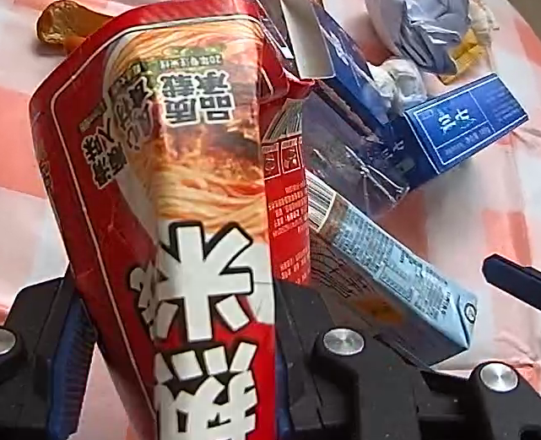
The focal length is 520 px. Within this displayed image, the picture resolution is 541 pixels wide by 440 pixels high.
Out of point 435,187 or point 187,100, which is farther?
point 435,187

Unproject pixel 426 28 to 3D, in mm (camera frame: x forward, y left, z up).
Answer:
(318, -108, 120)

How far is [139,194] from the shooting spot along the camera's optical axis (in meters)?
0.078

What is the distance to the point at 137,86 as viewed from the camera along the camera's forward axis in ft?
0.250

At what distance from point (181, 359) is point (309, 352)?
0.023 m

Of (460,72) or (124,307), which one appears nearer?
(124,307)

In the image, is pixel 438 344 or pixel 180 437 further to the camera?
pixel 438 344

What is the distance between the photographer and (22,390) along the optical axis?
0.072 m

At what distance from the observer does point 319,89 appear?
24.1 cm

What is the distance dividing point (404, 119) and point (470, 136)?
0.049 metres

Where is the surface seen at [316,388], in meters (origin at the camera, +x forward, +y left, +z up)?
(0.081, -0.008, -0.027)

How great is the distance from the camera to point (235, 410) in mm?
77

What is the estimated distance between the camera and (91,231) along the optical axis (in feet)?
0.288

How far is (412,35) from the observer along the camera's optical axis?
1.060ft

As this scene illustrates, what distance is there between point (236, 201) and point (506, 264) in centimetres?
24.1

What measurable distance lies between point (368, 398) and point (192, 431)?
2.6 centimetres

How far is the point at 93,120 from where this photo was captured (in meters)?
0.083

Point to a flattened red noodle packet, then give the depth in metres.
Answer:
(181, 217), 0.075 metres
